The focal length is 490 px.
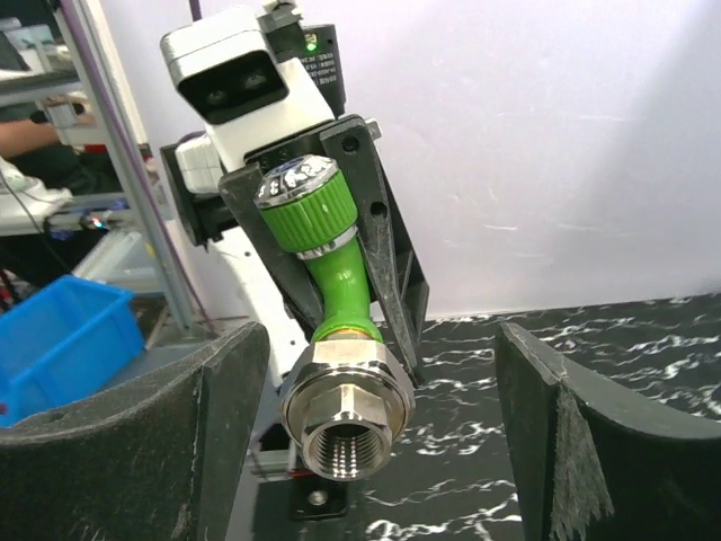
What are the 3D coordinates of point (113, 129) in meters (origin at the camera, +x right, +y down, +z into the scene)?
(-0.337, -0.194, 0.699)

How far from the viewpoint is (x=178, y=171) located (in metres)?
0.558

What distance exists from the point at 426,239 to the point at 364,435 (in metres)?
0.714

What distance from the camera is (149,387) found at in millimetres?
96

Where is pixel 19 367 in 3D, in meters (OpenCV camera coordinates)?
(-0.534, 0.154, 0.812)

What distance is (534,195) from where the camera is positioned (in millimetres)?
789

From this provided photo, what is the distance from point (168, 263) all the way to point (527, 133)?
1.980 feet

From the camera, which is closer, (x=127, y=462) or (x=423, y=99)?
(x=127, y=462)

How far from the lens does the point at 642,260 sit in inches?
33.48

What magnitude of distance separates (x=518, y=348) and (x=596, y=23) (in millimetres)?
708

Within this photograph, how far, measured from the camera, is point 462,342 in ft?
2.626

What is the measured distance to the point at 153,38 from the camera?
683 millimetres

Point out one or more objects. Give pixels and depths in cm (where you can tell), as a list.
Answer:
- silver threaded fitting [348, 411]: 13.4 cm
- blue bin [39, 351]

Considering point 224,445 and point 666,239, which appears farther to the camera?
point 666,239

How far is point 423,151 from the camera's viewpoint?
75.6 cm

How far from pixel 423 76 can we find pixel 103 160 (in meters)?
1.256

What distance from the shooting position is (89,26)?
2.093 feet

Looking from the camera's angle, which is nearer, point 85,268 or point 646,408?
point 646,408
